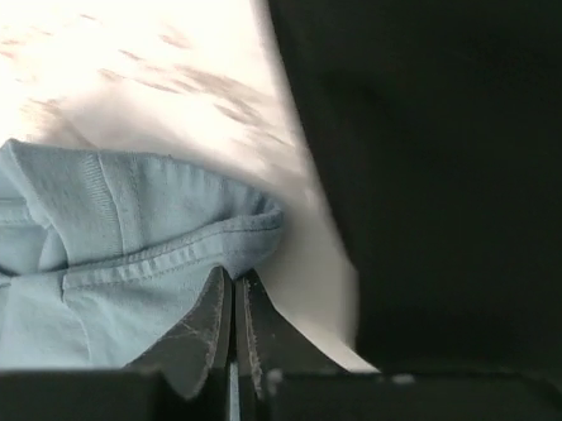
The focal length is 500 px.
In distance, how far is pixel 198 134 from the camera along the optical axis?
154 millimetres

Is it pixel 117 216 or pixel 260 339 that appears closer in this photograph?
pixel 260 339

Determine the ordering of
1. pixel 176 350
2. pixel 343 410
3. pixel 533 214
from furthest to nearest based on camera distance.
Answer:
pixel 533 214
pixel 176 350
pixel 343 410

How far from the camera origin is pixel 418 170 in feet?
0.413

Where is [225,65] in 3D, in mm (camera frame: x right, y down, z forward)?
(-16, -43, 146)

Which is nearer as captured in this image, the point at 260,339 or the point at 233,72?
the point at 260,339

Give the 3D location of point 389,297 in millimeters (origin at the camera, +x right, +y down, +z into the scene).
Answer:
(29, 23, 134)

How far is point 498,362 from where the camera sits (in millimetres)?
125

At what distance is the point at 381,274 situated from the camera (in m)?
0.134

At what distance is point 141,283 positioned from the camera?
162 mm

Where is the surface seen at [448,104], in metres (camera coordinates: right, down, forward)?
(0.040, -0.025, 0.121)

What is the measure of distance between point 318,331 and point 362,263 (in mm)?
25

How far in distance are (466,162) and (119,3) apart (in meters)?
0.119

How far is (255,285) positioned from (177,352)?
0.149 ft

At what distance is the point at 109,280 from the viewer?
0.166m

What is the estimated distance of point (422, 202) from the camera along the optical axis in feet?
0.417

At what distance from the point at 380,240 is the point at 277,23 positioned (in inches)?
2.58

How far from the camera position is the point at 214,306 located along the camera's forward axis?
0.110 m

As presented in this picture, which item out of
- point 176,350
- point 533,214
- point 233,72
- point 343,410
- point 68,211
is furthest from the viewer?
point 68,211

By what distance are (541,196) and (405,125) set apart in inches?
1.35

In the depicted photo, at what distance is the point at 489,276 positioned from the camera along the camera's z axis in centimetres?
12.3

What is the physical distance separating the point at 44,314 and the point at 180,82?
0.104 m

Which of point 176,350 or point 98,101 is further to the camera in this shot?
point 98,101
